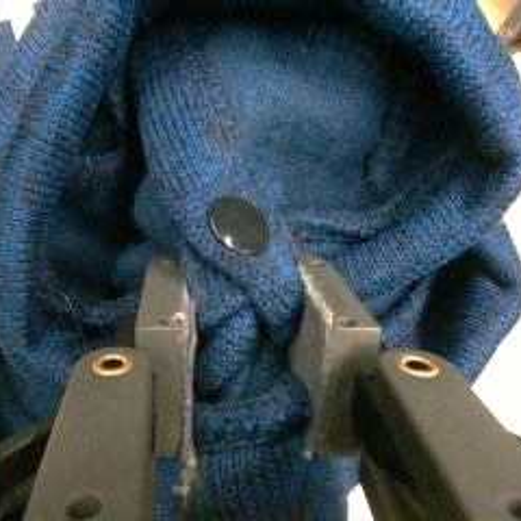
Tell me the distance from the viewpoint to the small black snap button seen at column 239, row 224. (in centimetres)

Roughly 9 centimetres.

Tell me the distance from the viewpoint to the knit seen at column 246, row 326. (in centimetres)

Roughly 9 centimetres.

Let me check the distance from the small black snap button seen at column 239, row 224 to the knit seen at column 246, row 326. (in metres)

Around 0.02 metres, point to point.

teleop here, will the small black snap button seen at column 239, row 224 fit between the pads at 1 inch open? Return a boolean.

true

